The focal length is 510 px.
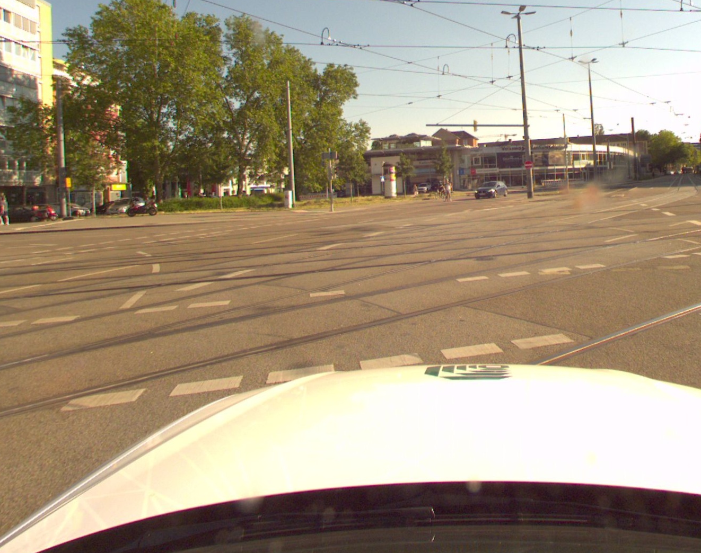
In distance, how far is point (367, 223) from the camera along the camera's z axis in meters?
22.1

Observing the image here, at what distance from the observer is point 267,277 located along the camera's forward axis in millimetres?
9925

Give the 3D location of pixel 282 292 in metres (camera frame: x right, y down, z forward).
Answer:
(-0.92, 0.19, 8.32)

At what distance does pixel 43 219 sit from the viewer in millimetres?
41561

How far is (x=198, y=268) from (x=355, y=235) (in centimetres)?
588

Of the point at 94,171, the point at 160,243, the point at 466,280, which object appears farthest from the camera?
the point at 94,171

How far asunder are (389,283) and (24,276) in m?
8.72

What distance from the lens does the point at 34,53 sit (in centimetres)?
5578

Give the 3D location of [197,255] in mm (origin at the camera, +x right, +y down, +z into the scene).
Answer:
(-3765, -638, 14654)

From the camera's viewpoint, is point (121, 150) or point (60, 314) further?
point (121, 150)

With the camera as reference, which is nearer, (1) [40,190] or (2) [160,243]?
(2) [160,243]

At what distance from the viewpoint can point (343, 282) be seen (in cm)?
864

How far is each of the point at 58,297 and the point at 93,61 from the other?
1928 inches

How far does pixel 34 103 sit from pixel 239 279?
5690 cm

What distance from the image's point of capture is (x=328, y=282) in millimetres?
8773

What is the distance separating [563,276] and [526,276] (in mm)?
565

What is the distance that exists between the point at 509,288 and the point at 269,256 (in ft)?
23.3

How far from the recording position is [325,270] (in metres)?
10.1

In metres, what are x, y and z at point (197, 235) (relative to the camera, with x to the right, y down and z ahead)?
(-5.52, -1.66, 21.27)

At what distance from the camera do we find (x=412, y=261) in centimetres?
1022

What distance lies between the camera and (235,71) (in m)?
48.8

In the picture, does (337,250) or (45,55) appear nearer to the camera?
(337,250)

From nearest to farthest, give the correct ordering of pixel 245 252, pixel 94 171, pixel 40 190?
pixel 245 252 < pixel 94 171 < pixel 40 190
